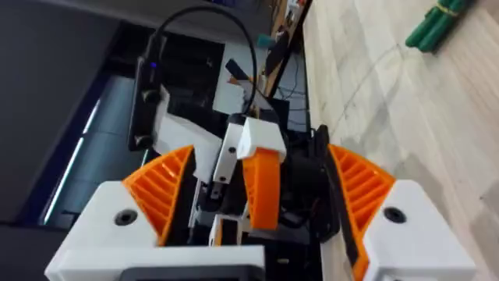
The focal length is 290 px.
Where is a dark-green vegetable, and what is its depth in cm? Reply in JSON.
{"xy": [437, 23], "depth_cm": 26.8}
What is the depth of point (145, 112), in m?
0.344
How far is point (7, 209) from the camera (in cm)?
210.5
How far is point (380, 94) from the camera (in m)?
0.368
